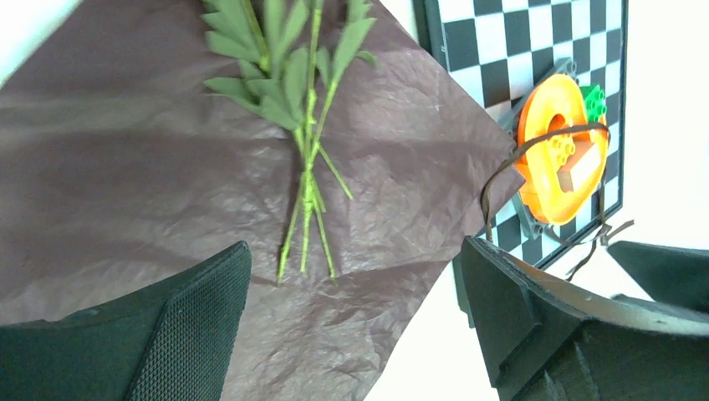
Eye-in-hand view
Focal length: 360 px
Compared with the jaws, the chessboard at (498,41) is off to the right.
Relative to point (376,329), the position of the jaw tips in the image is higher.
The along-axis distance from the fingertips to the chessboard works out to 21.0 cm.
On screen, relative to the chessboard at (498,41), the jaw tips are lower.
